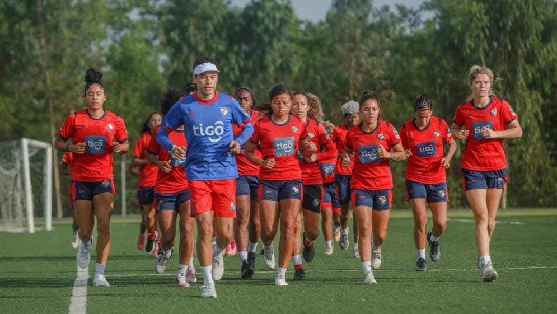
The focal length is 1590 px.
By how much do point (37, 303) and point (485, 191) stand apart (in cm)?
542

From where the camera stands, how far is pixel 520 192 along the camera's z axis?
7111 centimetres

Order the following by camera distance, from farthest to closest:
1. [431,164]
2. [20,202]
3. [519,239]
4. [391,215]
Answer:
[391,215]
[20,202]
[519,239]
[431,164]

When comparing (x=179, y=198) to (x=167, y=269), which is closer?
(x=179, y=198)

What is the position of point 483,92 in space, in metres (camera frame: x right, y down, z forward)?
(2.31, -0.72, 17.92)

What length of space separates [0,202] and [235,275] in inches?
1391

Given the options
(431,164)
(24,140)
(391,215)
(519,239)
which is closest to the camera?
(431,164)

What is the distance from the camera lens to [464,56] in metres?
69.8

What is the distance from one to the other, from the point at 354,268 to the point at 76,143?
4488mm

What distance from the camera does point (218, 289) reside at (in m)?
16.6

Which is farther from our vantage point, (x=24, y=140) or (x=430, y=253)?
(x=24, y=140)

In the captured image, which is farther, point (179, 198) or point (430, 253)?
point (430, 253)

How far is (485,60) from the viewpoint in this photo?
6953 centimetres

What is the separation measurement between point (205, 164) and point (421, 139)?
4941 millimetres

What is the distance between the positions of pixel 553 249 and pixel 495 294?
33.6 ft

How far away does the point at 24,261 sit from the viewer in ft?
85.0

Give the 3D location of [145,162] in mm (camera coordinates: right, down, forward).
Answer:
(-1929, 81, 23053)

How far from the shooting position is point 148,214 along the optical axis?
83.8 ft

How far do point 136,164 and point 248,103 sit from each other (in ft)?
9.22

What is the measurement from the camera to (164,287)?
17.0m

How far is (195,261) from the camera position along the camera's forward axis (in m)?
24.1

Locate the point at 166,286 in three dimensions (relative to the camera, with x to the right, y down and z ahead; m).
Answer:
(-1.22, 1.40, 17.28)

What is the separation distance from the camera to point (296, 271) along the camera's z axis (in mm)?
18138
